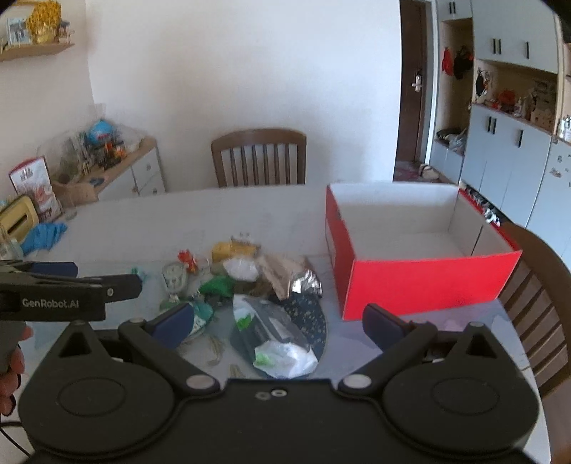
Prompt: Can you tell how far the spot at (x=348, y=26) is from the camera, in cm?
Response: 90.5 cm

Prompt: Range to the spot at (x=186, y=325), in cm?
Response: 11.5 cm

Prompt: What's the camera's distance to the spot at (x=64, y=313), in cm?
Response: 10.6 cm

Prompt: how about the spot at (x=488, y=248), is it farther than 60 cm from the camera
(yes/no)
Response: no

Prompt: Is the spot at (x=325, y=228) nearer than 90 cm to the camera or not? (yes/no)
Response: yes

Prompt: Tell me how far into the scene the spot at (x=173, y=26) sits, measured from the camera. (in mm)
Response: 863 mm

